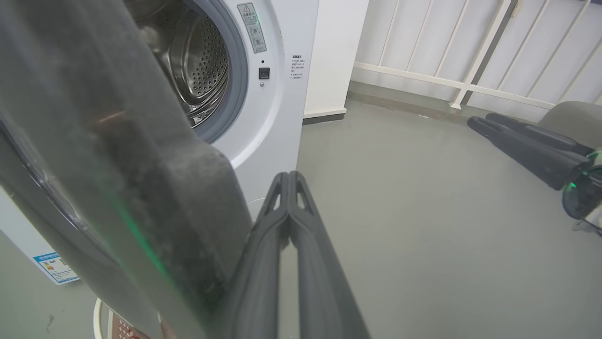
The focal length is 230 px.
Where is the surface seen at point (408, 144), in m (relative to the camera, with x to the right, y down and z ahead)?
(0.615, -0.106, 1.302)

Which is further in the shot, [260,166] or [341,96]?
[341,96]

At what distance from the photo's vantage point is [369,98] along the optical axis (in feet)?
5.785

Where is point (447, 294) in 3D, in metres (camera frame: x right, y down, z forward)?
(0.417, 0.371, 0.638)

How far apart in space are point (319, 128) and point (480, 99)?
139.2 centimetres

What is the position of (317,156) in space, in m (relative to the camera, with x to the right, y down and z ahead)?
(0.083, -0.033, 1.103)

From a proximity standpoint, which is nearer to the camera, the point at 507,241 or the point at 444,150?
the point at 507,241

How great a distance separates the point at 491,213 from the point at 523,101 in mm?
1324

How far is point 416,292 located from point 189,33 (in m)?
1.001

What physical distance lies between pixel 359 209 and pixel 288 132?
1.535 ft

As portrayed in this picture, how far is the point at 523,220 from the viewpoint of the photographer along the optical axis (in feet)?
2.955

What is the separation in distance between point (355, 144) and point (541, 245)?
2.761 feet

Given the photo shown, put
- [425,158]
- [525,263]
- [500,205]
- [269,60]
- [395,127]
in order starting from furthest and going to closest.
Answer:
[395,127] → [425,158] → [500,205] → [525,263] → [269,60]

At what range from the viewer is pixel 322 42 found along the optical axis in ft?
3.644

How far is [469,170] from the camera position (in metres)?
1.164

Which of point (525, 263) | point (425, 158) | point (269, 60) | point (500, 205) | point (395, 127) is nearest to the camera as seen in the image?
point (269, 60)

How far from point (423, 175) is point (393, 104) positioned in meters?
0.850

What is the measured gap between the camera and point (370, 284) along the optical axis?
0.641m

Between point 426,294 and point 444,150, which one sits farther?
point 444,150

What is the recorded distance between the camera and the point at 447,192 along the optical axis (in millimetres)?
994

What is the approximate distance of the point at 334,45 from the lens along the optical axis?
3.790ft

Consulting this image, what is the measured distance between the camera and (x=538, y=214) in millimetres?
935

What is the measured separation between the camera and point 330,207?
2.812 feet
